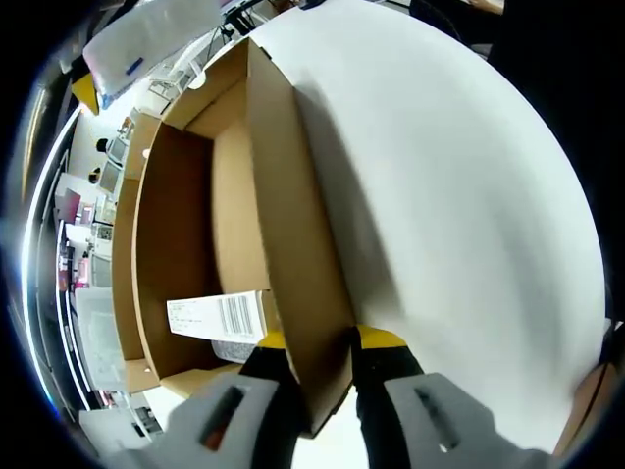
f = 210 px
Can you measure the barcode at (239, 315) to the open brown cardboard shoe box at (175, 244), in inches?

5.1

In the actual world, the surface at (238, 295) is how far from the white table at (459, 195), in inches?

6.1

The surface at (401, 170) and the surface at (360, 89): distance, in inches?

4.0

The open brown cardboard shoe box at (175, 244) — depth, in inches?

6.9

If I'm looking through this camera, how far away is the barcode at (239, 315), in inches?

3.9

Distance, the surface at (425, 206) to the surface at (326, 60), in inches?

8.8

For this image, determine the depth of the surface at (401, 170). I need it in inches.

5.4

